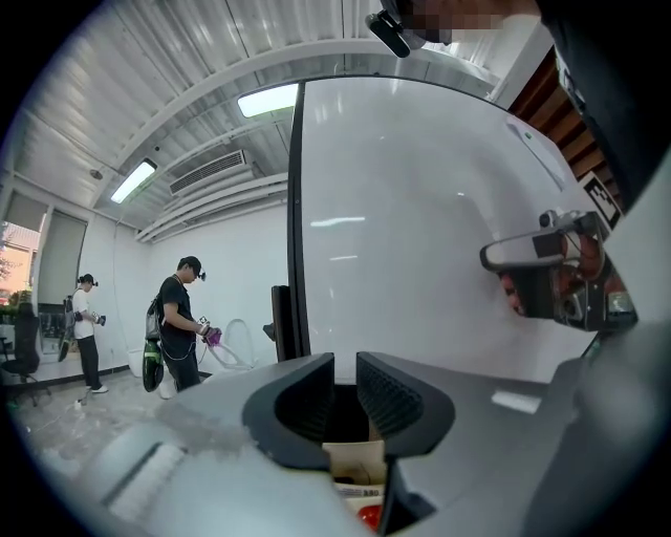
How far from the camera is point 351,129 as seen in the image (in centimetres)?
23.3

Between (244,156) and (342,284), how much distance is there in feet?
6.362

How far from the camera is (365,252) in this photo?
0.203 m

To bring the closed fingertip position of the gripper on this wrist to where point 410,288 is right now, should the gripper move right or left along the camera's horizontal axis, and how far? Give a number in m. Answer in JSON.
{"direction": "right", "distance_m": 0.086}

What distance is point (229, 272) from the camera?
1.842 meters

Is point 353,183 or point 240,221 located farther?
point 240,221

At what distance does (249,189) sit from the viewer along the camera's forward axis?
1595mm

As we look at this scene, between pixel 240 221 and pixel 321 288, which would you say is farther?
pixel 240 221

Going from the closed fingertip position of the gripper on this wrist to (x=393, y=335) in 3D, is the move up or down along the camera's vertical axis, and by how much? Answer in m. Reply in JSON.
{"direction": "down", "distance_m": 0.029}

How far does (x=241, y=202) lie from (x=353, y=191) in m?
2.227

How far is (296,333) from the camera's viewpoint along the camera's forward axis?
0.587 ft

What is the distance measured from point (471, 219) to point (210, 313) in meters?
2.595

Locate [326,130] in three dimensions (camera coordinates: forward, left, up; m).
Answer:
(0.232, 0.023, 0.255)

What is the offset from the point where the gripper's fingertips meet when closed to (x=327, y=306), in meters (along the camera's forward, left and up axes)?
(0.081, 0.022, 0.009)

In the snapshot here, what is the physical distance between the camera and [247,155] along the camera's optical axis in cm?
137.0

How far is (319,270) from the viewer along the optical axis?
0.197 metres

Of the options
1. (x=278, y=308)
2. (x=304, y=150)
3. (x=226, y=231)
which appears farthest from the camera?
(x=226, y=231)

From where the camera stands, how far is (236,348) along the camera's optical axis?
1701 mm

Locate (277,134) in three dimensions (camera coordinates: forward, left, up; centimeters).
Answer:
(126.0, 63.1, 139.2)

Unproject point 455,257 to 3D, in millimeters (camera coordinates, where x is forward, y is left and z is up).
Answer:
(203, -172, 20)

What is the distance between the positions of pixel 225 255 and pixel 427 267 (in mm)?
2360

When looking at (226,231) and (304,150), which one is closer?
(304,150)

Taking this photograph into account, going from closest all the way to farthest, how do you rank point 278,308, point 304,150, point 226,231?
point 278,308
point 304,150
point 226,231

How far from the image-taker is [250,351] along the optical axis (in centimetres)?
169.8

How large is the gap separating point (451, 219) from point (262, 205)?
221.4 cm

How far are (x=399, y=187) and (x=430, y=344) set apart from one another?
0.233m

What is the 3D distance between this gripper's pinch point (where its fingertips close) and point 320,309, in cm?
8.5
